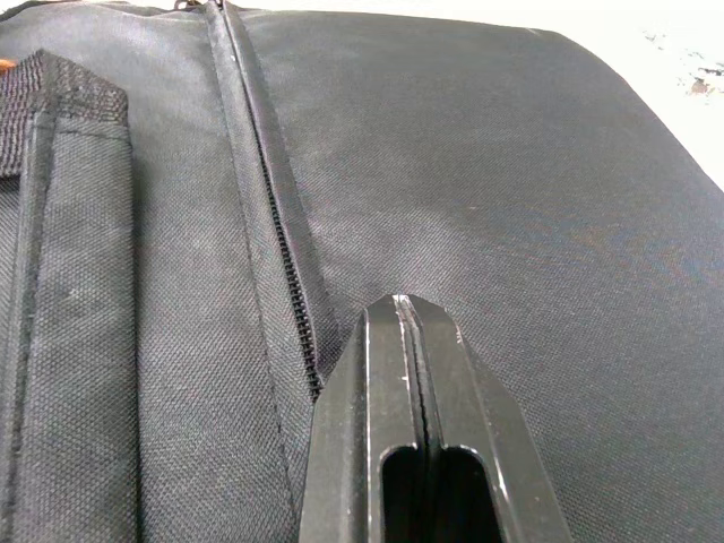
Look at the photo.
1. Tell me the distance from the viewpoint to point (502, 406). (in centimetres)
About 7 cm
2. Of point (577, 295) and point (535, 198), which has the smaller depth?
Point (577, 295)
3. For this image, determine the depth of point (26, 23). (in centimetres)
About 19 cm
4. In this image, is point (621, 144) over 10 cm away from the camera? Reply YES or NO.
YES
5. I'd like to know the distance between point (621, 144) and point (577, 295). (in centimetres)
About 10 cm
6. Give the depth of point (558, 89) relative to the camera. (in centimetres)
About 21 cm
